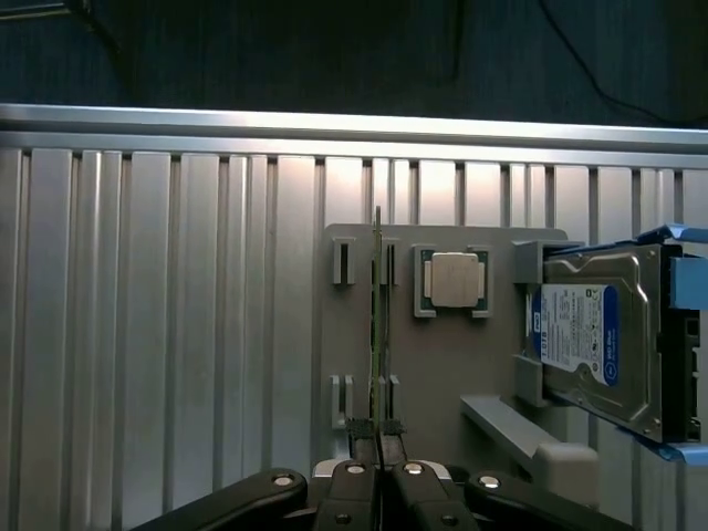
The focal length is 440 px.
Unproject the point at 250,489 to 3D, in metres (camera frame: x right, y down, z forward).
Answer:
(-0.022, 0.047, 0.094)

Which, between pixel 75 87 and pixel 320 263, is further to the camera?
pixel 75 87

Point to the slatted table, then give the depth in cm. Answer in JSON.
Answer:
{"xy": [166, 333], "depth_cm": 35.3}

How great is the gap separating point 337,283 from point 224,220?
109 mm

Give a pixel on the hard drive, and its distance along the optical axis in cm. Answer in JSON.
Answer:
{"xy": [592, 337], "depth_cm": 26.9}

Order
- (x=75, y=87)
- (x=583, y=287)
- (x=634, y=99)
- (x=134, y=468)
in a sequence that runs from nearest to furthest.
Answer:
(x=583, y=287) → (x=134, y=468) → (x=75, y=87) → (x=634, y=99)

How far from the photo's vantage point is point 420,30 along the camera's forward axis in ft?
4.164

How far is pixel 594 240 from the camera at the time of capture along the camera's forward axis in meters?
0.382

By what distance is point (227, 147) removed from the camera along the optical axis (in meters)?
0.361

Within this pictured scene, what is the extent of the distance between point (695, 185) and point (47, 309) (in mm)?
569

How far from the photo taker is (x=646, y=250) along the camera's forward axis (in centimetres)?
22.8

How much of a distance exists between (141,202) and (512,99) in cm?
121.3

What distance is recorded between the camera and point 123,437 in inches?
13.73

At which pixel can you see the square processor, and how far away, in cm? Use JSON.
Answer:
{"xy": [454, 279], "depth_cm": 34.8}

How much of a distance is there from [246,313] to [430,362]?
0.157 meters

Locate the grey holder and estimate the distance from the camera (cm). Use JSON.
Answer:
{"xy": [443, 376], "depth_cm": 35.9}

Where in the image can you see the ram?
(378, 299)

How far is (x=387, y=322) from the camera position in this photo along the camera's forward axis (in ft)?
1.157

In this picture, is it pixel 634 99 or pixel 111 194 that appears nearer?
pixel 111 194

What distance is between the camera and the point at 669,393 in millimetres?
217

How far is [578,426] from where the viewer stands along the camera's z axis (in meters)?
0.373

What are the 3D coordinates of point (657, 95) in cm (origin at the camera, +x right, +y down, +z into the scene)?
(93.0, -53.4, 131.4)
